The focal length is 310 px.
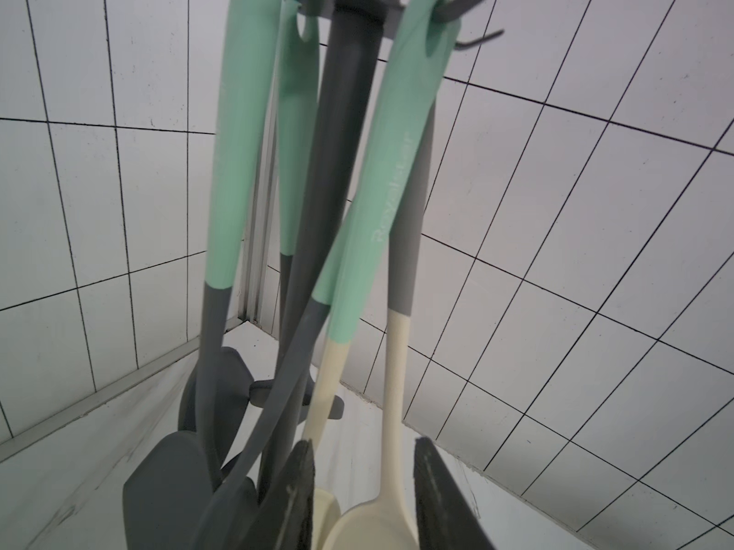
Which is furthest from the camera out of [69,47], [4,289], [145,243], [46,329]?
[145,243]

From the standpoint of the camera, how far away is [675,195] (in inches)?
11.65

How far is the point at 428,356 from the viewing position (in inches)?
18.54

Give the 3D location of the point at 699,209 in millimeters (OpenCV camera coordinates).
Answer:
(307, -57, 291)

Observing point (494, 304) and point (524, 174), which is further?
point (494, 304)

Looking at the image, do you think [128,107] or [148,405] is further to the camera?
[148,405]

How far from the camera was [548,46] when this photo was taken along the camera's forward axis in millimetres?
304

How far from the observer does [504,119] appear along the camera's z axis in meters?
0.34

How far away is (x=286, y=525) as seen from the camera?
64 mm

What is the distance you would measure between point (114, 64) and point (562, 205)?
472 millimetres

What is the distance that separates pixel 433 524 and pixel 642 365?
0.40 m

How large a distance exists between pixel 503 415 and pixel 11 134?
1.974ft

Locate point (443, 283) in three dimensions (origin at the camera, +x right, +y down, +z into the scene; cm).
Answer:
(10.5, 1.0, 42.5)

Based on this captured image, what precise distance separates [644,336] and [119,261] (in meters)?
0.61

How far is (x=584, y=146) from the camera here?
0.32 metres

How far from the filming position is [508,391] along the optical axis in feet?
1.41

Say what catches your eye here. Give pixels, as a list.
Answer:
- spatula (395, 381)

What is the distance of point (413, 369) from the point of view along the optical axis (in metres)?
0.49
